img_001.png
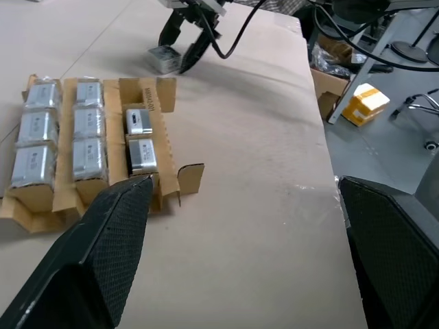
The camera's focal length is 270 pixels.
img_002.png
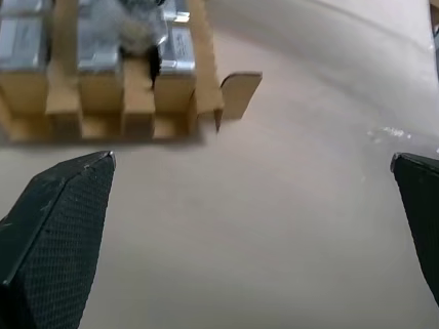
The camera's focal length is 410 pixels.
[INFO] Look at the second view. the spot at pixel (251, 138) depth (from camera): 11.8 inches
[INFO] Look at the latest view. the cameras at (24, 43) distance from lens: 8.6 inches
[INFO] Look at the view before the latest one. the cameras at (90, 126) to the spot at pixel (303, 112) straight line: 12.1 inches
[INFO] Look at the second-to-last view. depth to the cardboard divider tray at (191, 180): 10.5 inches
